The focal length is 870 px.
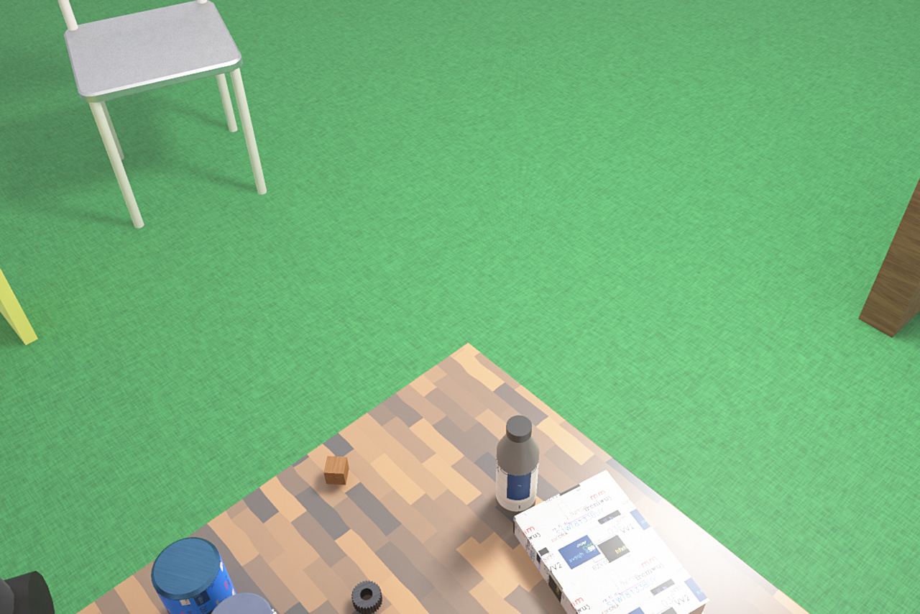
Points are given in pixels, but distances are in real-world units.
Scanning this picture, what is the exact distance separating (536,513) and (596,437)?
1007 mm

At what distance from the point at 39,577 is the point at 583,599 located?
574 millimetres

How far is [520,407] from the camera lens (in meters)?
1.23

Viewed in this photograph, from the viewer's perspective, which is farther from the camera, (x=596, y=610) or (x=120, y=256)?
(x=120, y=256)

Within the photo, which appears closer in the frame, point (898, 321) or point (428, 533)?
point (428, 533)

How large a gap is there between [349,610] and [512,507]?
0.23 meters

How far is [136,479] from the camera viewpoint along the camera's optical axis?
6.527 ft

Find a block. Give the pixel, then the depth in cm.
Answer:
(336, 470), 112.8 cm

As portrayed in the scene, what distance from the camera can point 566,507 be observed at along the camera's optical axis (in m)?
1.07

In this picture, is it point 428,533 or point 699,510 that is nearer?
point 428,533

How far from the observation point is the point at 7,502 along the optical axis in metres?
1.95

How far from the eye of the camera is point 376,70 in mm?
3234

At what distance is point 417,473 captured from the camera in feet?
3.78

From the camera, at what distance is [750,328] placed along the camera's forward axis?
7.481 ft

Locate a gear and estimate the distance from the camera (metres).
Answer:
(369,603), 1.009 metres

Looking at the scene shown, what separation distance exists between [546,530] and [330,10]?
300.0 centimetres

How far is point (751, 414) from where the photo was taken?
6.839ft

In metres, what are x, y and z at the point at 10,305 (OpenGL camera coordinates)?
(-1.131, 0.003, -2.195)

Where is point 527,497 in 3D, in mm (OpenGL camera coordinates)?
(84, -235, -1077)
